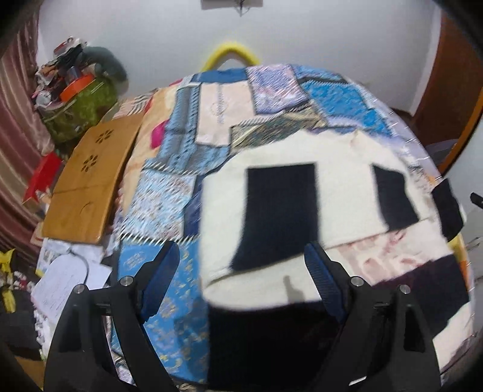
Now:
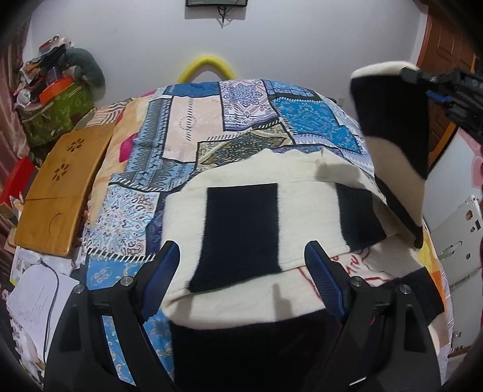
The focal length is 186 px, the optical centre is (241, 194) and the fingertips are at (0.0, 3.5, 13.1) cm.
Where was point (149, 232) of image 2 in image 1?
[186, 213]
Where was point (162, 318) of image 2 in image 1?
[200, 300]
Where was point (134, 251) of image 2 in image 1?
[171, 234]
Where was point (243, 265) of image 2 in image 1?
[285, 243]
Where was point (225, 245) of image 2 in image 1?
[266, 224]
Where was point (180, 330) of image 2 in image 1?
[218, 312]
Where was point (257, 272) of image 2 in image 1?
[298, 251]
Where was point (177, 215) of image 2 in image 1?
[217, 194]
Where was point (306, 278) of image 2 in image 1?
[346, 257]
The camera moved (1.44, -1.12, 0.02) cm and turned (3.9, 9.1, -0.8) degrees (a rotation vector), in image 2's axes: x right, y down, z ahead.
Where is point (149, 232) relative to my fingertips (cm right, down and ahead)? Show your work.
Same point in image 1: (186, 213)
Lens distortion: too large to triangulate
Depth by eye ≈ 27.1 cm
Right of the camera ≈ -15.0 cm
Down from the camera ≈ 6.1 cm
From the fingertips = (right, down, depth) - fingertips = (-15.0, 6.1, 27.1) - (0.0, 3.5, 13.1) = (-15.0, 2.6, 14.0) cm
Would closing now pinch that exact spot? no
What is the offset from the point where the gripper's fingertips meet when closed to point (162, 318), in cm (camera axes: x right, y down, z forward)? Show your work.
Same point in image 1: (200, 300)
Lens distortion: too large to triangulate
Depth by eye ≈ 17.8 cm
Right of the camera ≈ -9.9 cm
Down from the camera ≈ 15.5 cm
From the fingertips = (right, down, depth) - fingertips = (-9.9, 15.5, 17.8) - (0.0, 3.5, 13.1) = (-9.9, 12.0, 4.7) cm
Would closing now pinch that exact spot? no
